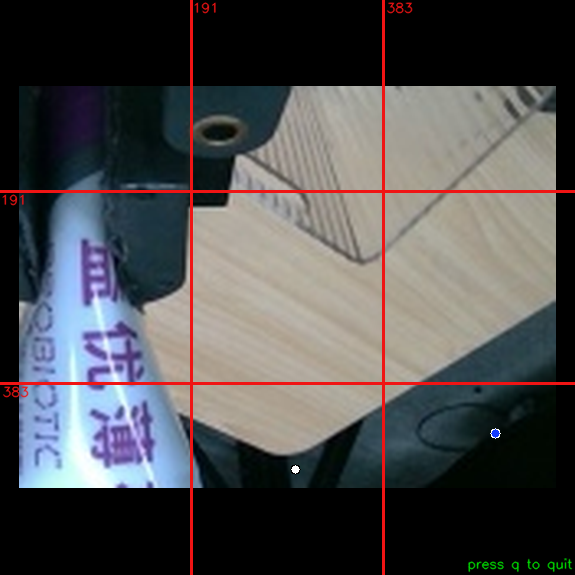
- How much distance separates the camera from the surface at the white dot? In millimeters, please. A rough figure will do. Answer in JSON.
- {"value_mm": 1883}
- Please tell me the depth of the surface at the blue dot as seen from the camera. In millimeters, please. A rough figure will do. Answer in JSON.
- {"value_mm": 1736}
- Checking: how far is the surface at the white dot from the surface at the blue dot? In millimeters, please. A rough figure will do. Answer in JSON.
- {"value_mm": 489}
